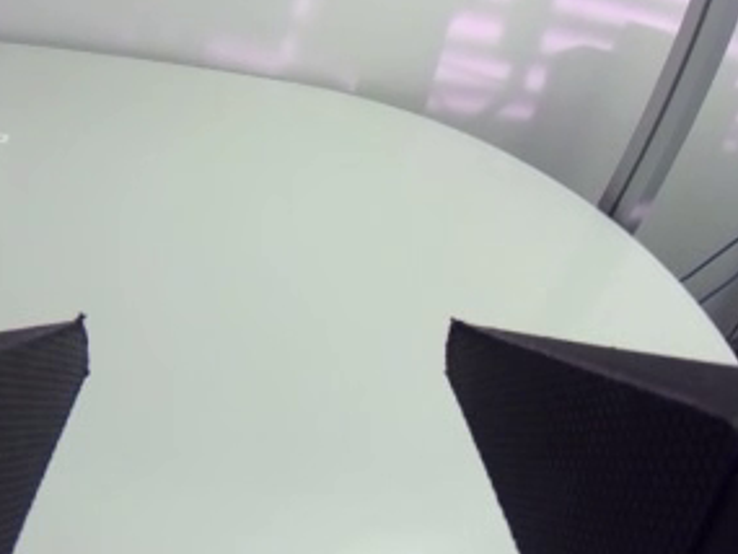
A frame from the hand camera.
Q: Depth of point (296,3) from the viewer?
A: 741 millimeters, roughly.
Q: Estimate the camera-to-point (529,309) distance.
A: Roughly 554 millimeters from the viewpoint.
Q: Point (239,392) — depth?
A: 397 millimeters.
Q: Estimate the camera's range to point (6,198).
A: The depth is 460 millimeters.
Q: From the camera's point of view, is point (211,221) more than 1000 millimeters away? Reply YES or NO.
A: NO.
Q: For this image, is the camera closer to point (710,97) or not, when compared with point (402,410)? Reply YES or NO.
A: NO.
